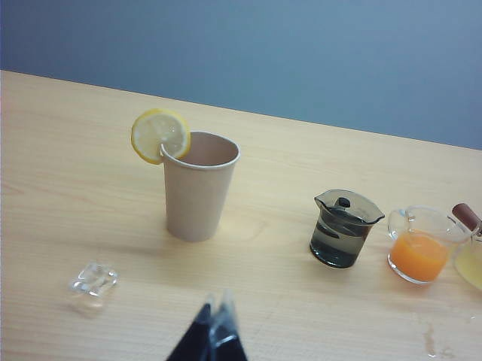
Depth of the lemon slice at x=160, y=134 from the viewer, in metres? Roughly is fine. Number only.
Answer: 0.30
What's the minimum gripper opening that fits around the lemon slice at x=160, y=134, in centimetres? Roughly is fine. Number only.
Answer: 5
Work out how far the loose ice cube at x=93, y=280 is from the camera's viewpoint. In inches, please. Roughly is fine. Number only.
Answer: 11
